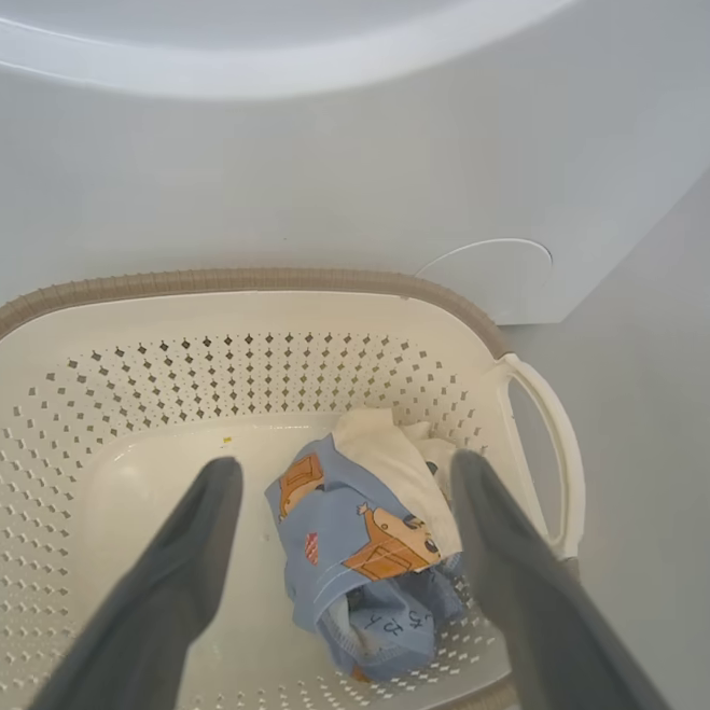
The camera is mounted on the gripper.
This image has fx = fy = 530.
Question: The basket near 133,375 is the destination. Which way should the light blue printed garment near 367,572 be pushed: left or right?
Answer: left

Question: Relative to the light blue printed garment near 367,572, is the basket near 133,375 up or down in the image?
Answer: up

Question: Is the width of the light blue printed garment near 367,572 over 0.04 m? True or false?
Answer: True.

